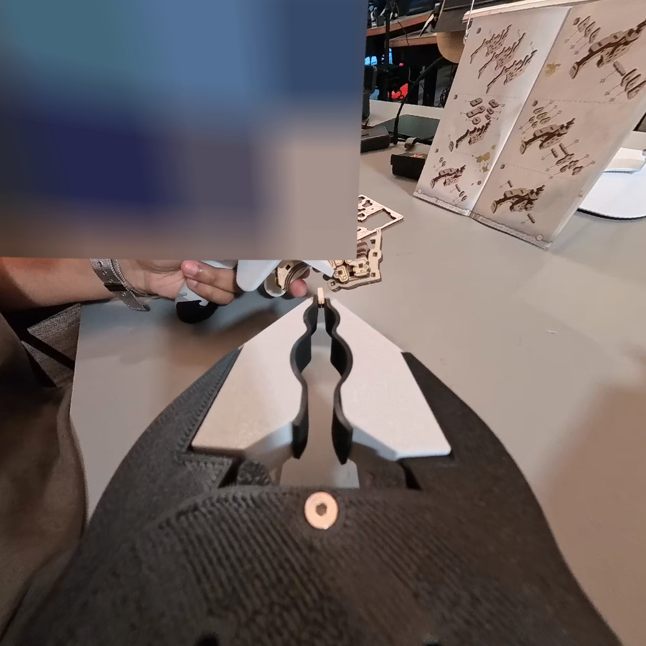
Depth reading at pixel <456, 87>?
Approx. 29.6 cm
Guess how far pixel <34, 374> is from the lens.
Approx. 25.9 cm
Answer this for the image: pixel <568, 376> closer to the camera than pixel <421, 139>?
Yep
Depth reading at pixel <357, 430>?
Approx. 6.9 cm
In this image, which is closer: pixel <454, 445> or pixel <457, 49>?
Pixel <454, 445>
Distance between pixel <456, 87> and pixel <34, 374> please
Approx. 52.2 cm
